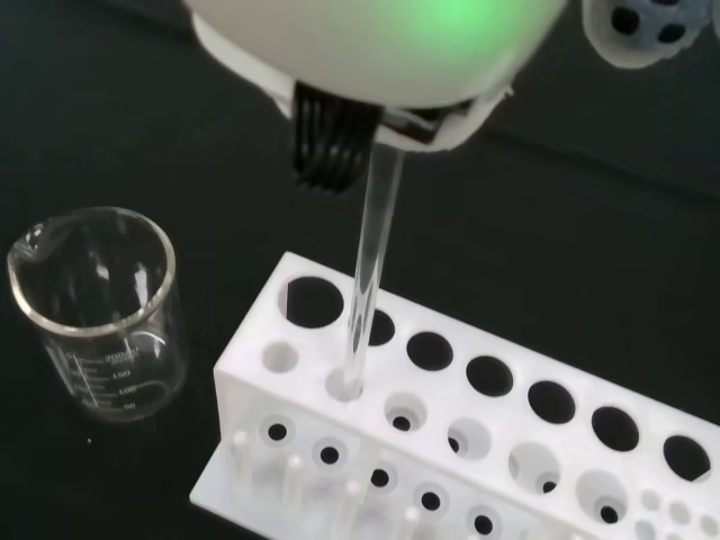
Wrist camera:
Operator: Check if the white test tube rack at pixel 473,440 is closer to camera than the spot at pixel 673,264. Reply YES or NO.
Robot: YES
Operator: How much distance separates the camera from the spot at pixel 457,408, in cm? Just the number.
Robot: 29.3
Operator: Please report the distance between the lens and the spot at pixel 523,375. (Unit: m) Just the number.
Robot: 0.305
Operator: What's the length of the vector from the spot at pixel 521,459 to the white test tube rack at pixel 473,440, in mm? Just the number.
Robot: 21
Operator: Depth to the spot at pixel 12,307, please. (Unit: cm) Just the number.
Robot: 39.5
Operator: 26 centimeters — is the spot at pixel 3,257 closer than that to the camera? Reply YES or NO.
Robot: NO
